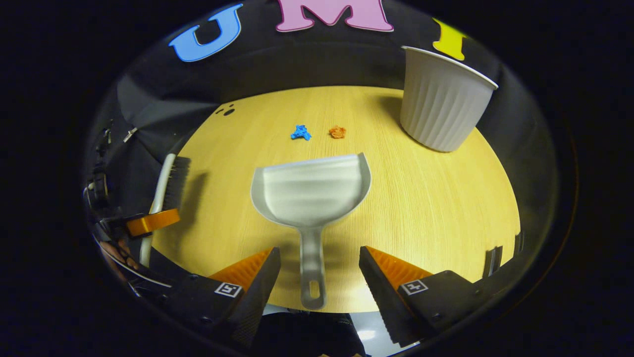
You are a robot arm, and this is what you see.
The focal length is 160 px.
What's the camera's distance to pixel (271, 226)? A rough figure will do. Write numbers in words.
Twenty-five centimetres
the camera and pixel (434, 212) more than 10 centimetres apart?
Yep
I'd like the distance from the camera to pixel (401, 96). A rough figure will do. Write numbers in words.
Forty-seven centimetres
